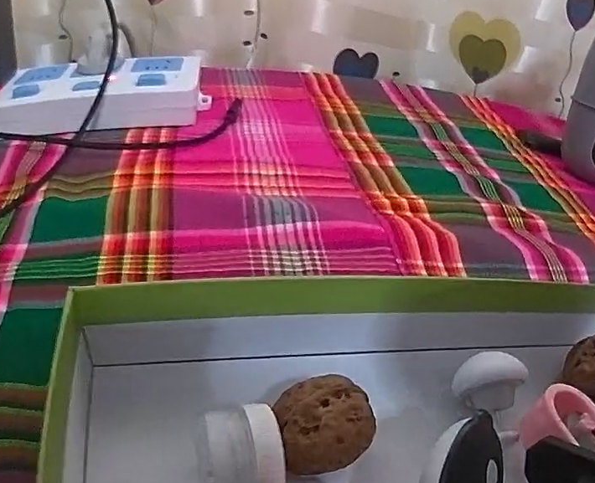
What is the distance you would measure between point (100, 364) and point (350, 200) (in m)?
0.154

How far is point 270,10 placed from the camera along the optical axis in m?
0.421

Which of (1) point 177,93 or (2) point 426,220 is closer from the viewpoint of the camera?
(2) point 426,220

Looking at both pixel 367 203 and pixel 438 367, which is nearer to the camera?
pixel 438 367

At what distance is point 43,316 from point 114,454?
0.068 m

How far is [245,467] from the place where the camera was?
0.112 m

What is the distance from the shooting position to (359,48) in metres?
0.447

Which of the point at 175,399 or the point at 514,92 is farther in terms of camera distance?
the point at 514,92

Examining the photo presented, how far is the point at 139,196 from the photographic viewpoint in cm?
24.1

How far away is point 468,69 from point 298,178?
0.312 metres

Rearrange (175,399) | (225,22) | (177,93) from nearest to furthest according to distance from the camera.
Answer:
(175,399) < (177,93) < (225,22)

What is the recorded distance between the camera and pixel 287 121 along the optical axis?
1.106 feet

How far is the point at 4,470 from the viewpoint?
4.86 inches

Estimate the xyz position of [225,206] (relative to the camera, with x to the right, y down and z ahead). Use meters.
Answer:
(-0.033, -0.017, 0.241)

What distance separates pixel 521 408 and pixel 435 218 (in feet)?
0.389

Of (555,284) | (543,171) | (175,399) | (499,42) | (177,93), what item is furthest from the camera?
(499,42)

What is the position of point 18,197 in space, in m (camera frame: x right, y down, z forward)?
(-0.140, -0.030, 0.237)

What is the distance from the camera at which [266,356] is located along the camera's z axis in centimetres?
16.7

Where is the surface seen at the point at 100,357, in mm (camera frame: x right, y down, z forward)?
(-64, 34, 154)

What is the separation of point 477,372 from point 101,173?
0.207 meters

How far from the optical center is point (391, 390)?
16.5 cm

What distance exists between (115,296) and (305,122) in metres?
0.225

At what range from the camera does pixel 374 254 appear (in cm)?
22.5
